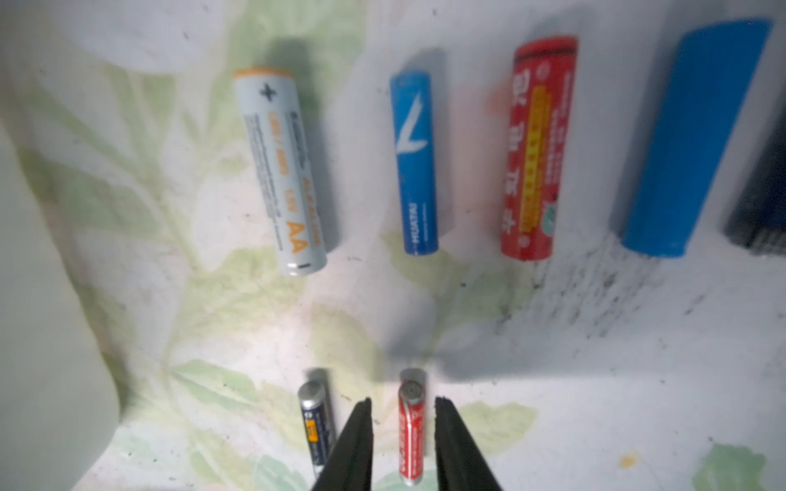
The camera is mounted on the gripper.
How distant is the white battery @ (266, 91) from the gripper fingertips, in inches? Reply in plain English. Distance from the claw tips to the white battery @ (266, 91) is estimated at 3.8 inches.
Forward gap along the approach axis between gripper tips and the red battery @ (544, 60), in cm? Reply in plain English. Projected onto the approach axis, the distance from the fingertips to the red battery @ (544, 60) comes to 0.8 centimeters.
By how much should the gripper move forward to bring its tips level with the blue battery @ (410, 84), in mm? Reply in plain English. The gripper's remaining advance to be level with the blue battery @ (410, 84) is 11 millimeters.
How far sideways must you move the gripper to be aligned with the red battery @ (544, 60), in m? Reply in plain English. To be in line with the red battery @ (544, 60), the fingertips should slide 0.031 meters to the right.
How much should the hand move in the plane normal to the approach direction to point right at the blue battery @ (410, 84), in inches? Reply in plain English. The in-plane displacement from the gripper axis to the blue battery @ (410, 84) amounts to 0.1 inches to the right and 3.6 inches up.
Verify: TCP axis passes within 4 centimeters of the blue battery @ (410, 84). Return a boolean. False
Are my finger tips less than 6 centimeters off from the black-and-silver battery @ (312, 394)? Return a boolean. True
